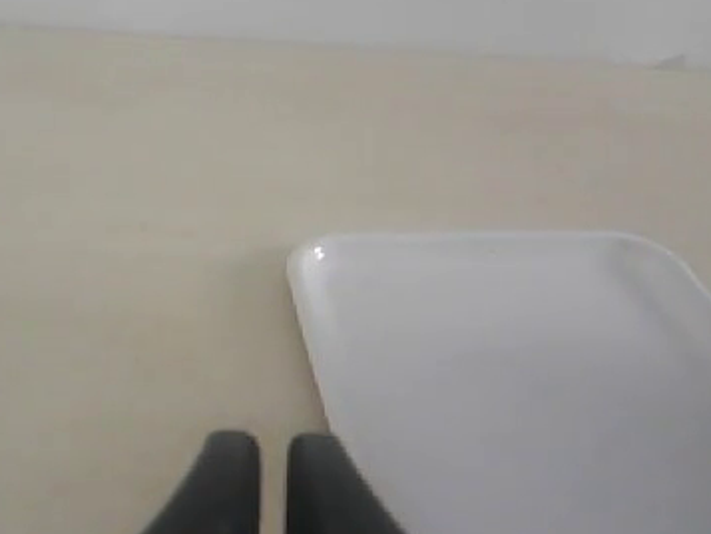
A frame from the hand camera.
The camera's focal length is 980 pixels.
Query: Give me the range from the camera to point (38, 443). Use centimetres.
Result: 33.0 centimetres
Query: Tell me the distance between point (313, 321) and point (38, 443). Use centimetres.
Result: 12.6 centimetres
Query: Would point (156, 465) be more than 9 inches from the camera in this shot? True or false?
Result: true
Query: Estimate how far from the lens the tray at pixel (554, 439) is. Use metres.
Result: 0.367 metres
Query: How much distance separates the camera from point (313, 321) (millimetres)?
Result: 408 millimetres
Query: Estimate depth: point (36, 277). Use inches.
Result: 16.1 inches
